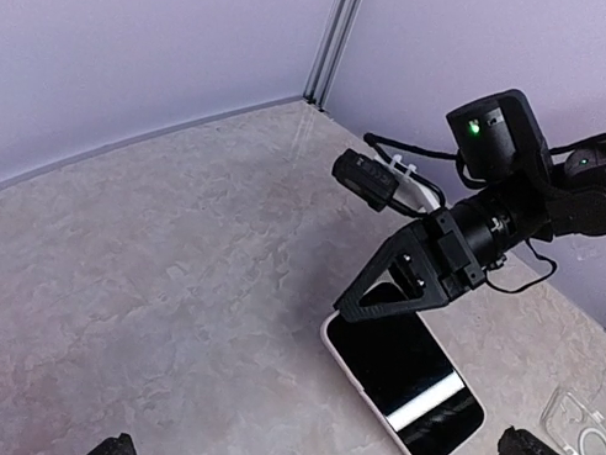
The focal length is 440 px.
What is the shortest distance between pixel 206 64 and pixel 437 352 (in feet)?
1.553

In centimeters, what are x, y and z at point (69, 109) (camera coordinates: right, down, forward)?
(-27.3, -14.1, 44.9)

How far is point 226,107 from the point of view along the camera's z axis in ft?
2.157

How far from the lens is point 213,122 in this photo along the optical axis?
0.600m

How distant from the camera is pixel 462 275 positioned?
299mm

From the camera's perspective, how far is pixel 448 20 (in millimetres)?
589

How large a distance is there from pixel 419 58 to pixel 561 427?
560 millimetres

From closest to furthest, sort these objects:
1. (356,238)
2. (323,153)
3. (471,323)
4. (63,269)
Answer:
(63,269)
(471,323)
(356,238)
(323,153)

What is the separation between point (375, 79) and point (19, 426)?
700mm

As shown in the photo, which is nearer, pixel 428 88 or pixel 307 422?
pixel 307 422

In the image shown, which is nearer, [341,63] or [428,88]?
[428,88]

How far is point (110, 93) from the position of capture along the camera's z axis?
18.89 inches

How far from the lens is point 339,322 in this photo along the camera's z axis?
0.330 meters

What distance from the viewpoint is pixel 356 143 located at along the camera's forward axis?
66.6 cm

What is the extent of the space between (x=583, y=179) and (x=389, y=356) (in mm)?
206

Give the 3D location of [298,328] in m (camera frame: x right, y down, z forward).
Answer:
(-0.004, 0.090, 0.380)

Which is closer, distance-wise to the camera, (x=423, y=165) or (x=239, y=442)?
(x=239, y=442)

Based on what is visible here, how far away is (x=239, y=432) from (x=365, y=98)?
0.611m

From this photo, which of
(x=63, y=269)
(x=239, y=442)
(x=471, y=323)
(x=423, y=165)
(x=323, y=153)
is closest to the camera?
(x=239, y=442)

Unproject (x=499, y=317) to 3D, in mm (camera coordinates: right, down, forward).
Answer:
(227, 102, 461)

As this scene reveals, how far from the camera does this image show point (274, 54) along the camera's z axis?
0.658 meters

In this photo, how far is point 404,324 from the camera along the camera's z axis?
1.114 feet

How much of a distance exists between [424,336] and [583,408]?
24.7 centimetres
